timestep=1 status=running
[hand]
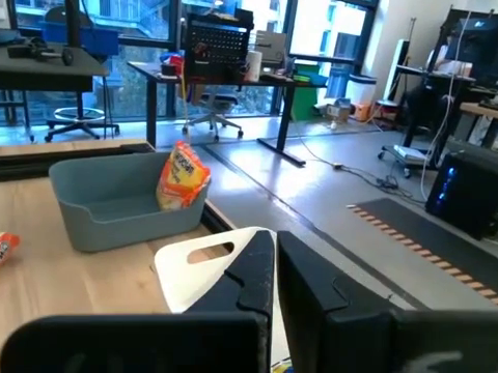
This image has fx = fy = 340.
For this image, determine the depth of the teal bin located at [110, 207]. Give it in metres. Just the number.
0.53
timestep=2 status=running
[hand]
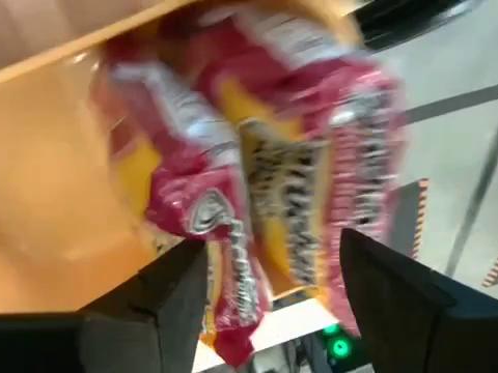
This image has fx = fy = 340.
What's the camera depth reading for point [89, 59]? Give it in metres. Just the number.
0.15
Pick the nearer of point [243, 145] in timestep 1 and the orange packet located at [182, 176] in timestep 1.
orange packet located at [182, 176] in timestep 1
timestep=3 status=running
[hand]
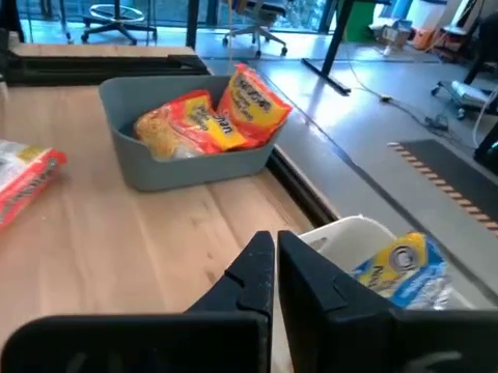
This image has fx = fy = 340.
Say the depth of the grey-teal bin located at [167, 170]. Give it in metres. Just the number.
0.36
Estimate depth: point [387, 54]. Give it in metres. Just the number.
4.22
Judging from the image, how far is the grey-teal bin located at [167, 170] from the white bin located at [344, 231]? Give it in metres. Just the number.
0.19
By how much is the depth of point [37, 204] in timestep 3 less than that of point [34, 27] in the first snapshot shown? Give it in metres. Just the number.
2.44
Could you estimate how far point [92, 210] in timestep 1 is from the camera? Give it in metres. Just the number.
0.51
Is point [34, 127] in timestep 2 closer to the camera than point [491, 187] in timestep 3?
yep
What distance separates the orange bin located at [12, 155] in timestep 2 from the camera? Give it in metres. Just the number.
0.17
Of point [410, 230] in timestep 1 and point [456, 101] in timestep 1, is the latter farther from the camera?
yep
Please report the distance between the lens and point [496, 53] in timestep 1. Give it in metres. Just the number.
2.99
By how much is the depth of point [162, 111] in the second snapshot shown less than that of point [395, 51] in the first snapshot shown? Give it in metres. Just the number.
4.93
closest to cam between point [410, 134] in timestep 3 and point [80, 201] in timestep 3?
point [80, 201] in timestep 3
